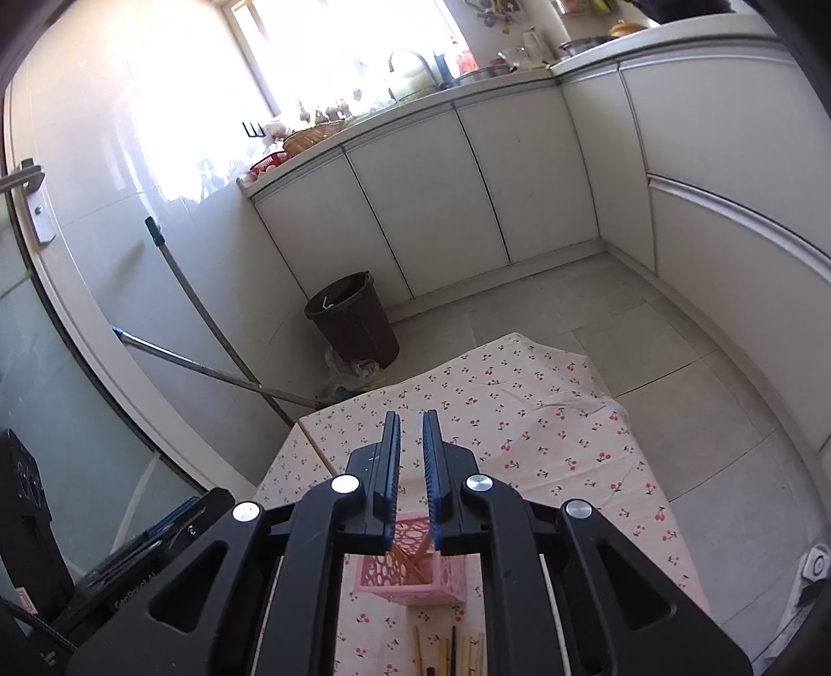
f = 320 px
Report the depth value at the dark bin at 347,313. Use m. Roughly is fine. Reply in plain English. Around 0.97 meters.
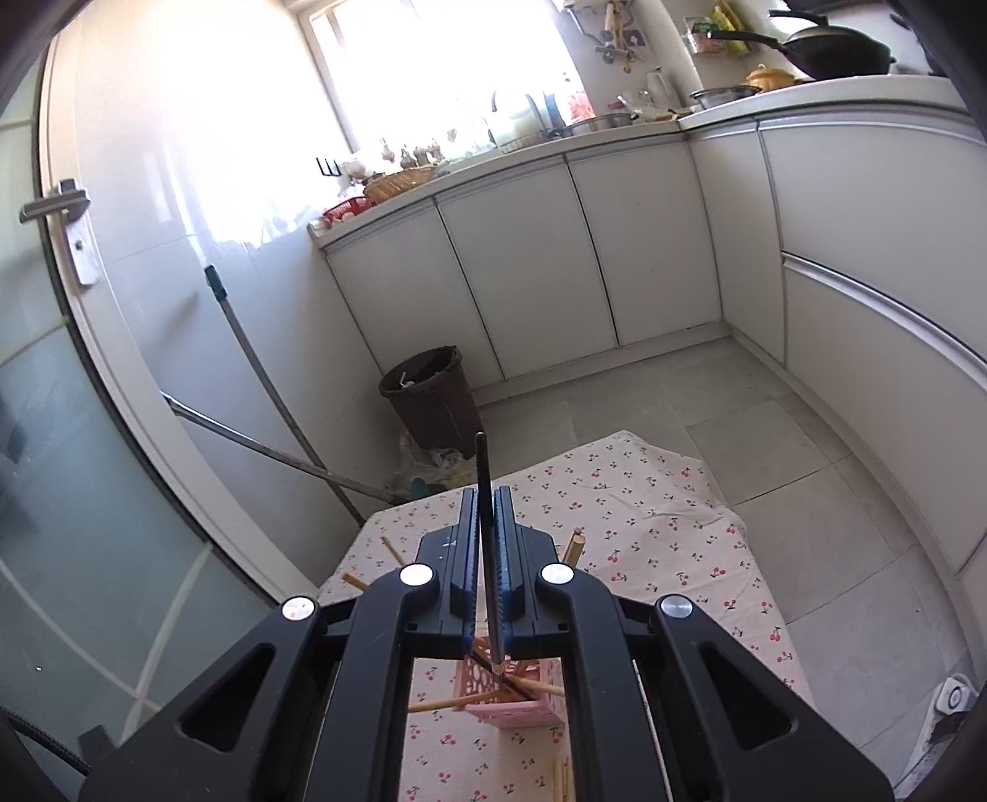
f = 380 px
Report the depth value at the pink basket at 546,711. Use m. Roughly is fine. Reply in plain English. Around 0.23 meters.
